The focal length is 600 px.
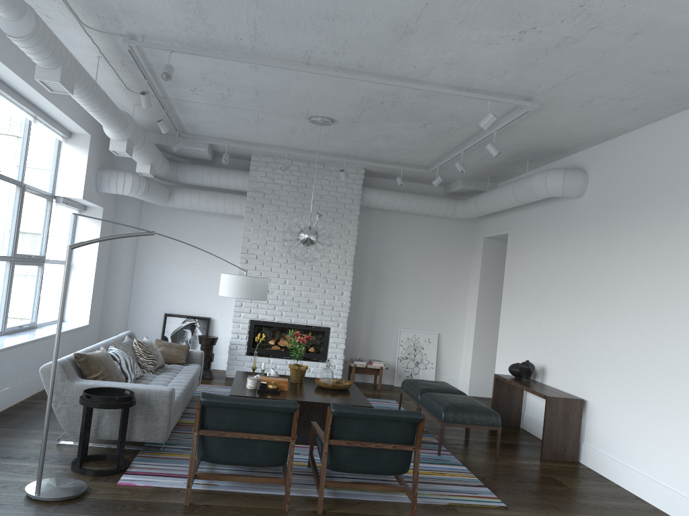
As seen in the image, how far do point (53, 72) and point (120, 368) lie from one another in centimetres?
255

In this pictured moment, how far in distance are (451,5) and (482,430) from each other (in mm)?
4853

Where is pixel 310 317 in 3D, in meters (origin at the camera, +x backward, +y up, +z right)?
(-8.63, -0.86, -0.49)

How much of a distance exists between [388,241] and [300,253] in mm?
3366

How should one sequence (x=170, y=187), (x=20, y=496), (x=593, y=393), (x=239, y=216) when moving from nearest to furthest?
(x=20, y=496) < (x=593, y=393) < (x=170, y=187) < (x=239, y=216)

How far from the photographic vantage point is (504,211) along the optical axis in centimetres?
849

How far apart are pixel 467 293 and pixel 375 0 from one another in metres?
6.57

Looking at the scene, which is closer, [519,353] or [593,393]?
[593,393]

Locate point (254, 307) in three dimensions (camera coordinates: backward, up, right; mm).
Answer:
(-8531, -707, -1284)

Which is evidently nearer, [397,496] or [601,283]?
[397,496]

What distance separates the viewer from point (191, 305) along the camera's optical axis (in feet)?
29.5

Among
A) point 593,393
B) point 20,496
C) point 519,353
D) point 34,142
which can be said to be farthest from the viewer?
point 34,142

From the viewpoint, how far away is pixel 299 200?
8.66m

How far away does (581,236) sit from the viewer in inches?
250

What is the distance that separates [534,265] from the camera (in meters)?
7.36

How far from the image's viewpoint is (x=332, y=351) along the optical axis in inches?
341

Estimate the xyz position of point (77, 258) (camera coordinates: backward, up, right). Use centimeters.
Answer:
(-795, 0, -356)

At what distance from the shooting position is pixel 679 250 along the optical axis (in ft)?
15.8

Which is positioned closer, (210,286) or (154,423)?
(154,423)

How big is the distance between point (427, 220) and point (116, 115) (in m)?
5.31

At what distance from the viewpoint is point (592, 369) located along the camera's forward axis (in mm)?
5847

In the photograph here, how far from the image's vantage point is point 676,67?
4122mm

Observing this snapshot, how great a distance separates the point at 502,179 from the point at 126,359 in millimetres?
5615
